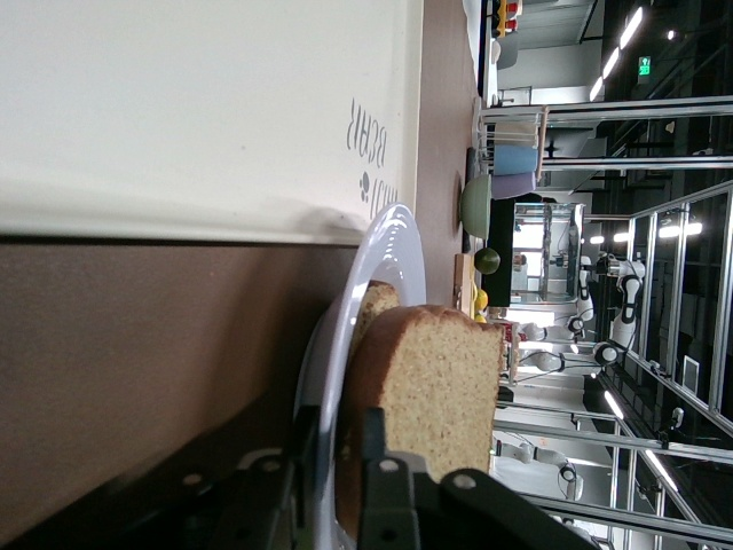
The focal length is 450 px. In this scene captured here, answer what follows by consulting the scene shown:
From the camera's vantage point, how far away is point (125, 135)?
104mm

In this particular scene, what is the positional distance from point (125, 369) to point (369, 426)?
0.074m

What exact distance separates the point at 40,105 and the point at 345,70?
18.3cm

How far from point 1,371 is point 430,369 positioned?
15.5 centimetres

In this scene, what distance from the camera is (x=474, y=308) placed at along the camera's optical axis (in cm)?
117.9

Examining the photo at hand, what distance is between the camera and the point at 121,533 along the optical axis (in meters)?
0.090

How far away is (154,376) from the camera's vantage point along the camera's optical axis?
0.118m

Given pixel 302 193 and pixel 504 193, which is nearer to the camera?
pixel 302 193

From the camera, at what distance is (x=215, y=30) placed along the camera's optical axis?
0.134m

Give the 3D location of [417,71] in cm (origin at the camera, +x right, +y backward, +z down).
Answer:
(4.1, -37.9, -17.9)

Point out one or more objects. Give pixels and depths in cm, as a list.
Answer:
- bread [430,390]: 20.1 cm

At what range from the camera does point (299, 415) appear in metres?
0.153

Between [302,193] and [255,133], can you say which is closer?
[255,133]

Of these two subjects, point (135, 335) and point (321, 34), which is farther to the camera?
point (321, 34)

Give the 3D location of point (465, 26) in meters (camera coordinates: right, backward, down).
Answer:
(0.180, -0.830, -0.476)

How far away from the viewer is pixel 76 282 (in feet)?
0.311

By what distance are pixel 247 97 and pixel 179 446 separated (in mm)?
115

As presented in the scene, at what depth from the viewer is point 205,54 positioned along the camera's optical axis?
13.0cm
